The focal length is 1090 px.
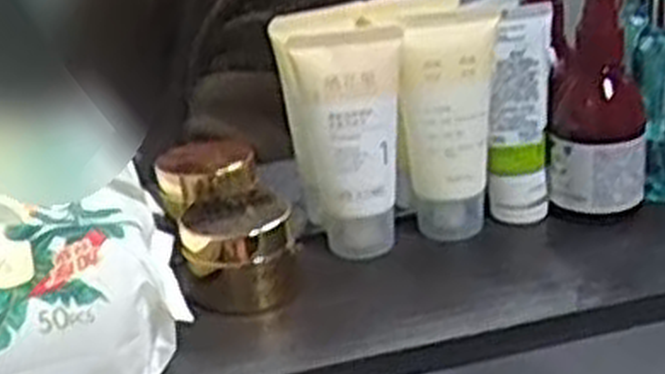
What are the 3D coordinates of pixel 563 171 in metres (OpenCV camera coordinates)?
(0.111, -0.007, 0.532)

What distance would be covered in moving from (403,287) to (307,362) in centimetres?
8.0

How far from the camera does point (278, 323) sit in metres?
0.480

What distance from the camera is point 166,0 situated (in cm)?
101.8

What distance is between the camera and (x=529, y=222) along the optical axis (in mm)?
548

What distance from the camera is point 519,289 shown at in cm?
48.4

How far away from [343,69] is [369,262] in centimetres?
9.3

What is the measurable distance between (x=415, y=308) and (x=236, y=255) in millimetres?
83

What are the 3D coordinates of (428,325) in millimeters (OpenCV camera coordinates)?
(41, 59, 464)

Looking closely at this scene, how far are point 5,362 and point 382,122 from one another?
8.09 inches

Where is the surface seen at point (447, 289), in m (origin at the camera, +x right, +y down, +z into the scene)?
(0.053, 0.047, 0.499)

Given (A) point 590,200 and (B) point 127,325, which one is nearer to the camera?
(B) point 127,325

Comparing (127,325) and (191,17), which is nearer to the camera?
(127,325)

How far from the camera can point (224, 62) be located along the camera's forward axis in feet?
3.026

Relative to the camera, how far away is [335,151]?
0.502 m

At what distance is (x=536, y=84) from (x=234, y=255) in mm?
166

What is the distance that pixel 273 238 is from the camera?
0.494m

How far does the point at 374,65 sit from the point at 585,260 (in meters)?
0.130

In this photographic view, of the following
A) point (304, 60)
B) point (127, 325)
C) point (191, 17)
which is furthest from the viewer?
point (191, 17)

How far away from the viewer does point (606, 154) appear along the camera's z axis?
1.708 ft

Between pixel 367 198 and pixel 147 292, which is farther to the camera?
pixel 367 198

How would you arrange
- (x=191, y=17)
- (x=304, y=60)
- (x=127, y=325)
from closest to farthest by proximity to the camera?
(x=127, y=325) < (x=304, y=60) < (x=191, y=17)

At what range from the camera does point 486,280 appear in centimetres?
50.3
